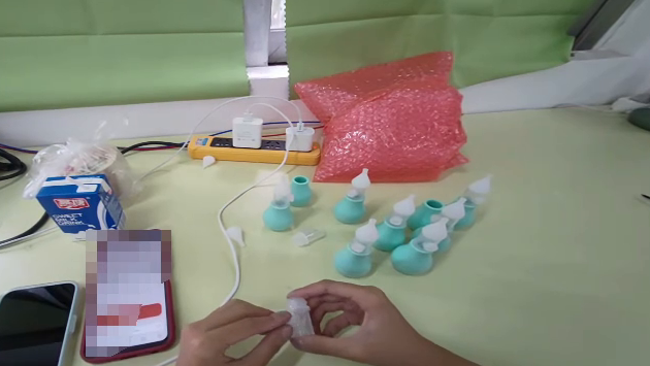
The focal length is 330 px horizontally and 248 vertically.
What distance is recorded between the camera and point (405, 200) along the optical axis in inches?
14.62

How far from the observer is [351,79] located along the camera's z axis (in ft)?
1.856

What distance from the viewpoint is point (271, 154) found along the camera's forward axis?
0.500m

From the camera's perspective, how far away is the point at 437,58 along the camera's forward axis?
56.5 cm

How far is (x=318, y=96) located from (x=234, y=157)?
0.192 m

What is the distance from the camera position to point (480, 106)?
2.524ft

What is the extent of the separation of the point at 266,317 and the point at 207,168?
1.071ft

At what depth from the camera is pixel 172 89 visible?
0.495 m

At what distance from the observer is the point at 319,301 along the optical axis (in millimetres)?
305

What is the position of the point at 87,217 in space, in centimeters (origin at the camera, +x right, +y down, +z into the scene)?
(-26.0, 5.2, 31.4)

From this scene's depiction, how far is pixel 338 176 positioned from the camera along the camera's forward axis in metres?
0.511

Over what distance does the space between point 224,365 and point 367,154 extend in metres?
0.383

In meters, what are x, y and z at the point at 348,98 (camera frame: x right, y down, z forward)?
(0.035, -0.178, 0.538)

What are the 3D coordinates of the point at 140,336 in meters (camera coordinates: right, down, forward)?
(-0.160, 0.181, 0.266)

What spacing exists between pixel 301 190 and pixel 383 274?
157 millimetres

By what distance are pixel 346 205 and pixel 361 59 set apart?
0.345 meters

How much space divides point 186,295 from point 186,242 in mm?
82

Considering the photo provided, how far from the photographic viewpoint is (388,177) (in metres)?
0.531
